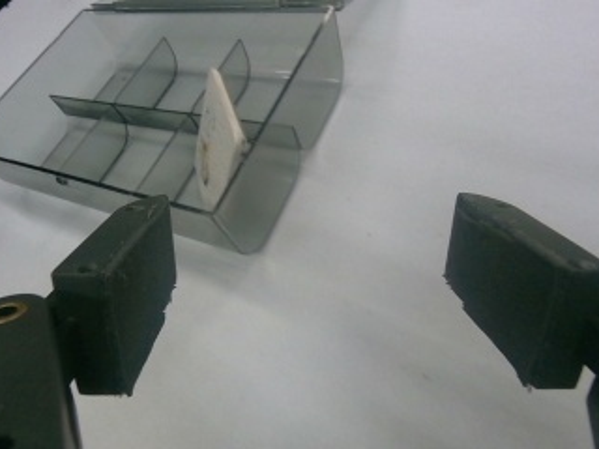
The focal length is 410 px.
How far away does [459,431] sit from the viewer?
0.436ft

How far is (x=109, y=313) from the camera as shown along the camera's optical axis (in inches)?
2.65

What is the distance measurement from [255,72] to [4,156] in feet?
0.53

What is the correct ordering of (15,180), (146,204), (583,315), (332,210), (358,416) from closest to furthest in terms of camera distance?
(583,315), (146,204), (358,416), (332,210), (15,180)

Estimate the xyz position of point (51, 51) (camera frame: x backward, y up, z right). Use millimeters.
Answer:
(-248, 109, -157)

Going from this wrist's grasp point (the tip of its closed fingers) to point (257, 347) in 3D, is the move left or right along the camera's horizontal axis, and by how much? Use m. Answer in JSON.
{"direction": "left", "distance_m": 0.021}

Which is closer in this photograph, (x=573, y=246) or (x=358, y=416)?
(x=573, y=246)

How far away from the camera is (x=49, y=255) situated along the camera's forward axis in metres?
0.22

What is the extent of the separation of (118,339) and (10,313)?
1.8 cm

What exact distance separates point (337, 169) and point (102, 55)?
0.20m

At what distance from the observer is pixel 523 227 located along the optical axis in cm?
8.3

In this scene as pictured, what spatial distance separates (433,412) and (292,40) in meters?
0.19

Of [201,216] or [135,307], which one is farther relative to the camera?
[201,216]

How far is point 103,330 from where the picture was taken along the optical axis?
68 millimetres

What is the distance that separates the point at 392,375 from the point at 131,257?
10.7 cm

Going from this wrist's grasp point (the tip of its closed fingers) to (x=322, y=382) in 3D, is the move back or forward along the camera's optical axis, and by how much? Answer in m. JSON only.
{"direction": "forward", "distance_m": 0.038}

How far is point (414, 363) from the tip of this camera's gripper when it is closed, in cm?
6.6

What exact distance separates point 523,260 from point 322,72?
0.15 m

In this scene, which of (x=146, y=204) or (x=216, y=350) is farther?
(x=216, y=350)

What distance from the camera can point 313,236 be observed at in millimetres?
183

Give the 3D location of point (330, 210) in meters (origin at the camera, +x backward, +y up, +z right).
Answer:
(-0.189, 0.006, 0.014)

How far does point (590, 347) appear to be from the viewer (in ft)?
0.24

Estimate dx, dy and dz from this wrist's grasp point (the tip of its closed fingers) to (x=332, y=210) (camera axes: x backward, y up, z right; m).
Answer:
(-0.075, 0.013, 0.011)

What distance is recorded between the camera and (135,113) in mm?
228

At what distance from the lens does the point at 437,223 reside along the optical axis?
173 millimetres

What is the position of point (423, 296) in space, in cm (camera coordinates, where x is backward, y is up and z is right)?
(-15.8, -2.8, 4.8)

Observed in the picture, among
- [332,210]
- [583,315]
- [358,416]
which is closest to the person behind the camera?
[583,315]
